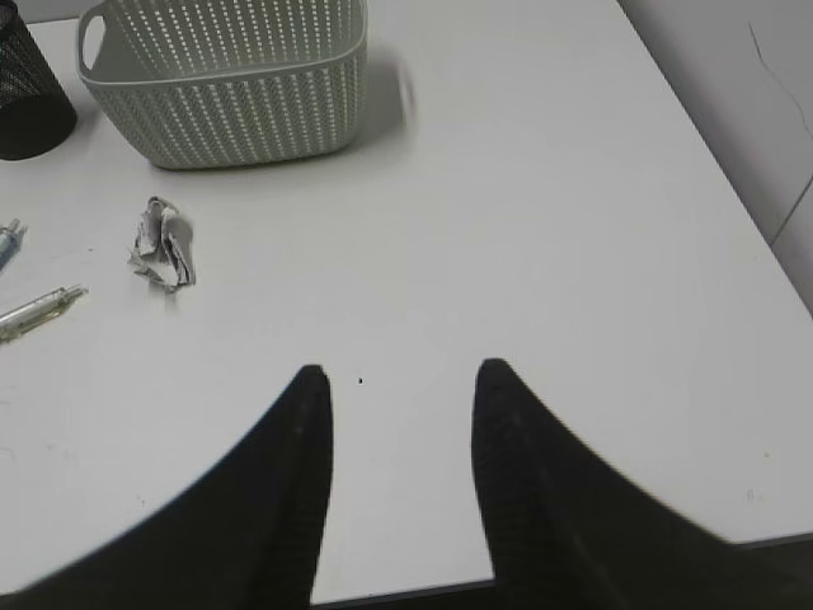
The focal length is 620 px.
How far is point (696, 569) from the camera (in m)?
0.060
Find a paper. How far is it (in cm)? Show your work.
Location: (161, 253)
Opposite edges: (137, 237), (190, 253)
Size in pixels = √((190 - 137)² + (253 - 237)²) = 55 px
Physical size ≈ 3.8 cm
Depth = focal length × physical size / size in pixels = 620 × 3.8 / 55 = 42.8 cm
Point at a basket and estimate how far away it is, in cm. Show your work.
Location: (207, 83)
Opposite edges: (85, 84), (365, 84)
Size in pixels = 365 - 85 = 280 px
Physical size ≈ 19.0 cm
Depth = focal length × physical size / size in pixels = 620 × 19.0 / 280 = 42.1 cm
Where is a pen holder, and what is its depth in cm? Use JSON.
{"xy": [38, 115], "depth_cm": 50.3}
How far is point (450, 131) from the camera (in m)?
0.501
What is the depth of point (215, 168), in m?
0.493
